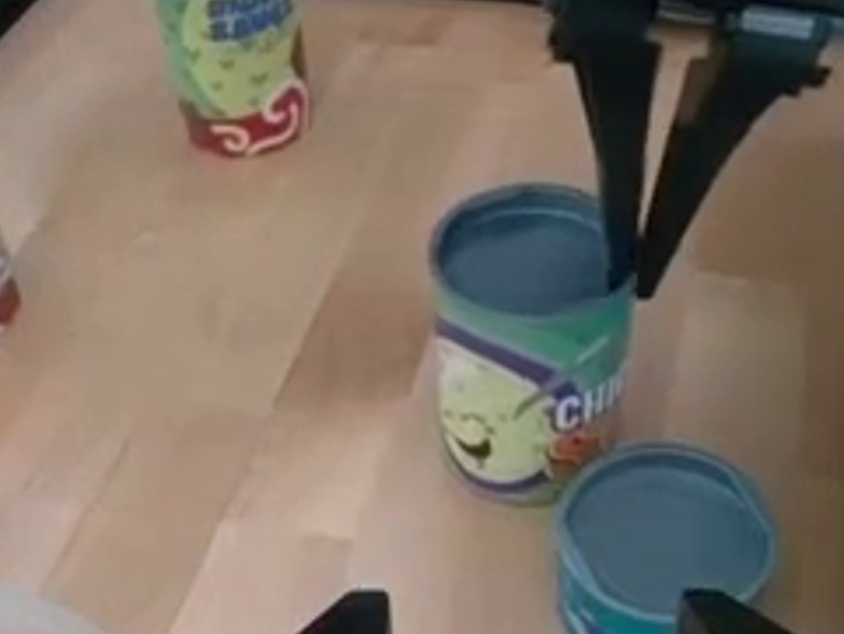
Does the green can near column 534, row 317 measure less than 0.1m in width?
yes
Which way along the image's horizontal axis does the small teal can near column 667, row 530 need to go to meet the green can near column 534, row 317? Reply with left or right.
left
Which way does the green can near column 534, row 317 have to go in the picture to reach the small teal can near column 667, row 530? Up or down?
down
